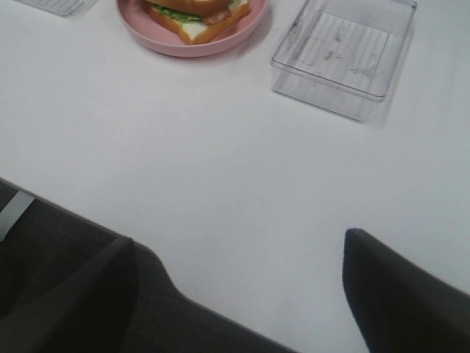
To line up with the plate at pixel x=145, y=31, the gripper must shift left.
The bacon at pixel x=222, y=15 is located 42.1 cm from the end effector's fingertips.
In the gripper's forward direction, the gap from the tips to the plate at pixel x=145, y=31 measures 42.7 cm.
